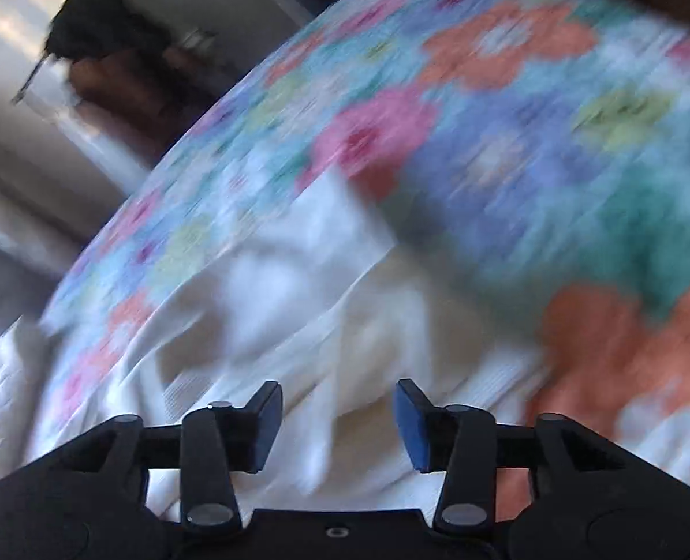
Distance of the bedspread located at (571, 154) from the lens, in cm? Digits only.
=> 22.0
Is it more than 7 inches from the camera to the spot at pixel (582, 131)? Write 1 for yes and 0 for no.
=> 1
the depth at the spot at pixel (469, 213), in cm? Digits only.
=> 25.0
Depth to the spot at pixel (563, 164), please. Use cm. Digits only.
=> 22.0
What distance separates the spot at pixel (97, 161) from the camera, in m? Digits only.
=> 1.176
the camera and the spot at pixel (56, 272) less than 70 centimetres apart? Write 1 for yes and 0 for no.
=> 0
